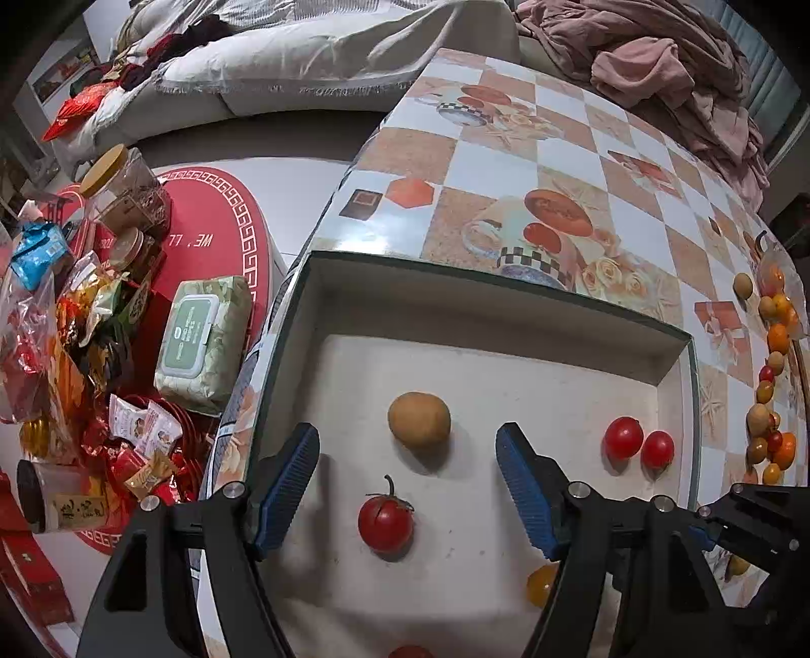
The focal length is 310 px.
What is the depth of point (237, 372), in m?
0.315
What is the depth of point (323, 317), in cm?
14.9
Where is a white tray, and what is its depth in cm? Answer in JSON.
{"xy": [486, 309], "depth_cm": 14.5}
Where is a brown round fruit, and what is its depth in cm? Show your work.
Pixel: (419, 419)
Opposite edges: (388, 424), (450, 417)
Apparent size = sqrt((450 - 388)**2 + (424 - 417)**2) = 62 px
True size ~ 2.5 cm
Depth = focal length * true size / apparent size = 310 * 2.5 / 62 = 12.5 cm
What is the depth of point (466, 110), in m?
0.225
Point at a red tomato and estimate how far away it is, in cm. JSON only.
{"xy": [386, 522], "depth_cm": 10.4}
